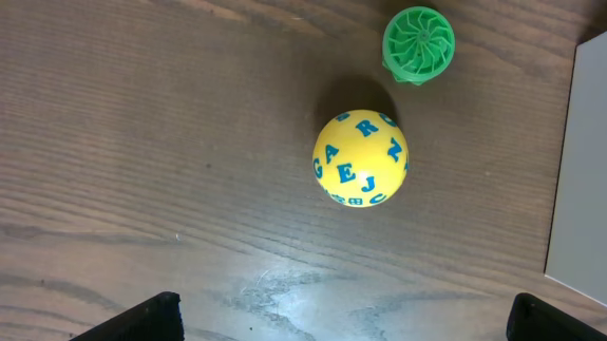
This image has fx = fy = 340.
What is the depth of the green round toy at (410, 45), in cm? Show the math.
True span ≈ 5.2 cm
Endpoints: (382, 45), (455, 45)
Apparent span = 455 - 382 = 73 px
Depth = focal length * true span / apparent span = 340 * 5.2 / 73 = 24.2 cm
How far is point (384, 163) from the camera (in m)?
0.210
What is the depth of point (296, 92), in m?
0.268
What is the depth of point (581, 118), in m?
0.254
